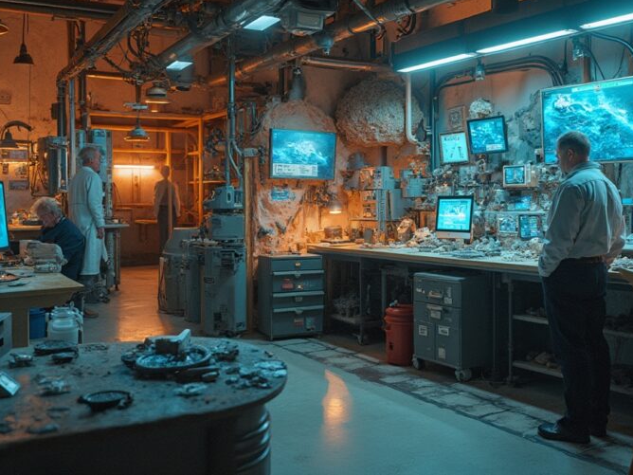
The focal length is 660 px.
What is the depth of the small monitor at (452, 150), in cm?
668.8
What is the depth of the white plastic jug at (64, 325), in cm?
304.9
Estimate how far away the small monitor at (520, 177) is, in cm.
601.2
